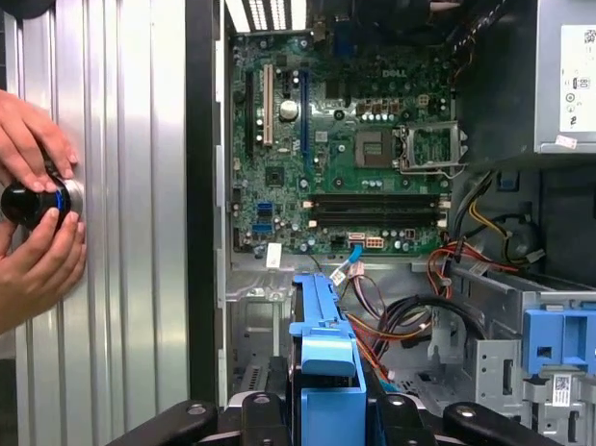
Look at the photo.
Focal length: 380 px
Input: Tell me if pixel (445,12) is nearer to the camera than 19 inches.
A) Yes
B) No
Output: A) Yes
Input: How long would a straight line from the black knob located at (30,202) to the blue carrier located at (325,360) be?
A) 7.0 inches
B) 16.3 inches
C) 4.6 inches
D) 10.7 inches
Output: B) 16.3 inches
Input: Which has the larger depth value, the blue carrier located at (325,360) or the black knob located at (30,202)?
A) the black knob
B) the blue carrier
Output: A) the black knob
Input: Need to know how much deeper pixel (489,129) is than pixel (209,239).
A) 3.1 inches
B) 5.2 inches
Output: A) 3.1 inches
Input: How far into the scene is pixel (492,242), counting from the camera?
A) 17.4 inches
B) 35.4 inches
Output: A) 17.4 inches
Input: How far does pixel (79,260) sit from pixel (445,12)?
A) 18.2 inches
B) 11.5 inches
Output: A) 18.2 inches
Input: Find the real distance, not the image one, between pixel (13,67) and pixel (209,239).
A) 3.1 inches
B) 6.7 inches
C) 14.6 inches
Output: C) 14.6 inches
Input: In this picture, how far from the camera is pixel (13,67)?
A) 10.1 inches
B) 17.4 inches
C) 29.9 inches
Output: B) 17.4 inches
